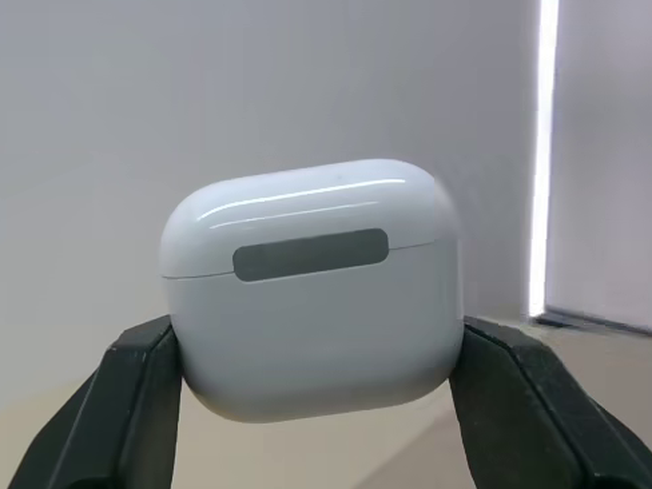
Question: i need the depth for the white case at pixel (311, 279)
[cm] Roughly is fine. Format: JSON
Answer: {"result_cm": 8}

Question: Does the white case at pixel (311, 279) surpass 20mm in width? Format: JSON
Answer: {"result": true}

